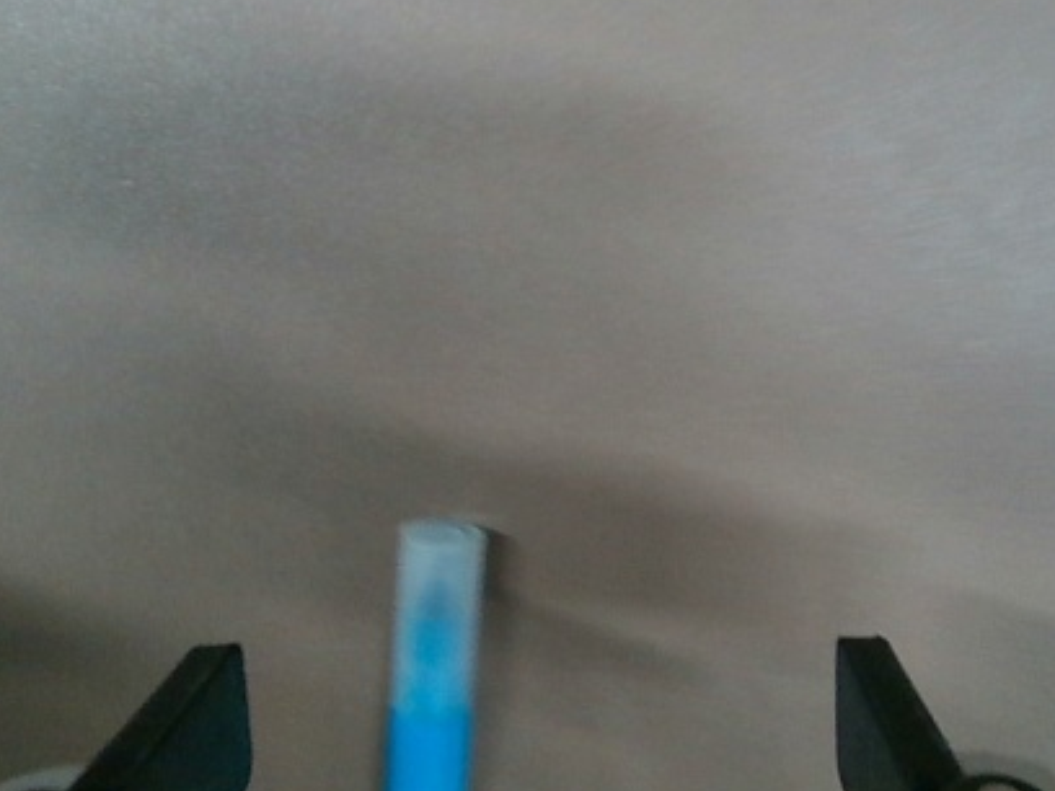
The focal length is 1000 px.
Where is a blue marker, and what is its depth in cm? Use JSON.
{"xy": [438, 567], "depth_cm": 19.0}
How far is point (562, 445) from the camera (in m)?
0.190
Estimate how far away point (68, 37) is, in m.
0.191
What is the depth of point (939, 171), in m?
0.178
